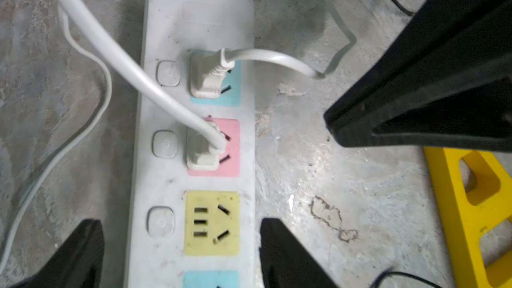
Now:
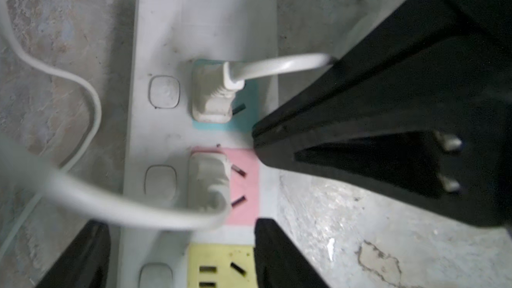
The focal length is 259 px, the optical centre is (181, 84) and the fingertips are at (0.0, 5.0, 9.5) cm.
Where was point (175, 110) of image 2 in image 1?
[177, 88]
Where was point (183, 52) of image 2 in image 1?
[183, 43]
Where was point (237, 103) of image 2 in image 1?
[225, 84]
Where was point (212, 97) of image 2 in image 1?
[209, 75]
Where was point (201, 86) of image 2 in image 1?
[199, 68]
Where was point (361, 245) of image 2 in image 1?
[313, 199]
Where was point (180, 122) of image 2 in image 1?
[181, 97]
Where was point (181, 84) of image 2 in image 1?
[182, 67]
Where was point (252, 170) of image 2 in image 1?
[235, 135]
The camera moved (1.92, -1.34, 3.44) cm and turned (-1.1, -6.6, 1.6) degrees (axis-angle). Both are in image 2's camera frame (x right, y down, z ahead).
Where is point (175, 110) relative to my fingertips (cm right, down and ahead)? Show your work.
In image 1: (177, 88)
Lens distortion: small
Without the rotation = (177, 88) rotated by (1.1, 6.6, -1.6) degrees = (207, 83)
Disparity in x = 207 - 175 = 32 px
Pixels from centre = 207 - 181 = 26 px
Depth = (focal length * move right - pixels from centre * move ahead) / disparity = (259 * 1.92 - 26 * 3.44) / 32 = (497.28 - 89.44) / 32 = 407.84 / 32 = 12.7 cm
Right of the camera = (x - centre x) * depth / focal length = (175 - 181) * 12.7 / 259 = -0.3 cm
Down from the camera = (y - centre y) * depth / focal length = (110 - 84) * 12.7 / 259 = 1.3 cm
Offset = (right, down, depth) - fingertips = (-0.3, 1.3, 12.7) - (0.0, 5.0, 9.5) = (-0.3, -3.7, 3.2) cm
Between the fingers? no
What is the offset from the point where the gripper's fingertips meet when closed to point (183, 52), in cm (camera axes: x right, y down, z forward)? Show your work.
In image 1: (183, 43)
Lens distortion: small
Without the rotation = (183, 43) rotated by (1.1, 6.6, -1.6) degrees = (212, 37)
Disparity in x = 212 - 183 = 29 px
Pixels from centre = 212 - 181 = 31 px
Depth = (focal length * move right - pixels from centre * move ahead) / disparity = (259 * 1.92 - 31 * 3.44) / 29 = (497.28 - 106.64) / 29 = 390.64 / 29 = 13.5 cm
Right of the camera = (x - centre x) * depth / focal length = (183 - 181) * 13.5 / 259 = 0.1 cm
Down from the camera = (y - centre y) * depth / focal length = (52 - 84) * 13.5 / 259 = -1.7 cm
Offset = (right, down, depth) - fingertips = (0.1, -1.7, 13.5) - (0.0, 5.0, 9.5) = (0.1, -6.7, 4.0) cm
Between the fingers? no
